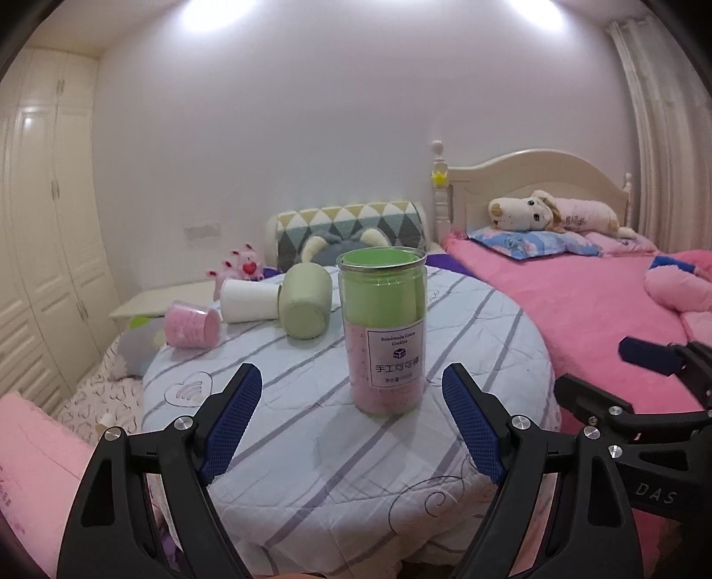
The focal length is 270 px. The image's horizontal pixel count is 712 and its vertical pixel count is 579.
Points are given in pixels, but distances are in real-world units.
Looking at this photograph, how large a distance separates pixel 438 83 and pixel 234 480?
157.8cm

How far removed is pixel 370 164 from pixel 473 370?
3.932 ft

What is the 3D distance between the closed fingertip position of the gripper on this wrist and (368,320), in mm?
61

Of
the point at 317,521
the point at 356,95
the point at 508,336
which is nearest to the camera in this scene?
the point at 317,521

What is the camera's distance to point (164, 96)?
1.006 metres

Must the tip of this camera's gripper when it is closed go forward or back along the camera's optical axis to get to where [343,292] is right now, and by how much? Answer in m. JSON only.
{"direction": "forward", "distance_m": 0.066}

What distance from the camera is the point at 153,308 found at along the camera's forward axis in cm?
117.3

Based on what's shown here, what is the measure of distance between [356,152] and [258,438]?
1.284 meters

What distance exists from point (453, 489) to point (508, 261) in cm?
100.7

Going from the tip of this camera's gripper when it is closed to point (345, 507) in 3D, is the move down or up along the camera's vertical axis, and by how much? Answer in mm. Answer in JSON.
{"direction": "down", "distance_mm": 107}

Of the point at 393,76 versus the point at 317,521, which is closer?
the point at 317,521

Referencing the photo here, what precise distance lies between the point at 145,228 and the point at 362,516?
183.9cm

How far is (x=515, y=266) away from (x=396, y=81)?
102.8 cm

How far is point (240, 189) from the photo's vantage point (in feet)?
4.162

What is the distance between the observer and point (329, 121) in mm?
1135

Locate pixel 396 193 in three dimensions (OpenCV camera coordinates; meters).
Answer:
(0.229, -0.488, 1.277)

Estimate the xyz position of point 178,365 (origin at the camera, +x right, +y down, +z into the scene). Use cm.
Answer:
(-22.2, 9.4, 29.8)

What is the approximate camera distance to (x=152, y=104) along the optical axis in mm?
1014

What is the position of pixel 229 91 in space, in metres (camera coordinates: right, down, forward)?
(-0.625, -1.043, 1.043)

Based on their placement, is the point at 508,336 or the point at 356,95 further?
the point at 356,95

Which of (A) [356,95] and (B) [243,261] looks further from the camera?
(A) [356,95]

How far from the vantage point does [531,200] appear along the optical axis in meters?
1.071

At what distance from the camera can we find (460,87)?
103.7 centimetres

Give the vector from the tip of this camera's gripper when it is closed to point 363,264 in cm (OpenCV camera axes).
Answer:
(1.0, -5.5, 6.8)

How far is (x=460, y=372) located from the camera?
0.335 ft

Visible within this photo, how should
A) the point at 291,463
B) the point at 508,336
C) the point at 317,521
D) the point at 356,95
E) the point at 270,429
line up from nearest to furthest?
the point at 317,521 < the point at 291,463 < the point at 270,429 < the point at 508,336 < the point at 356,95

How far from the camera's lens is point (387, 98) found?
1.083m
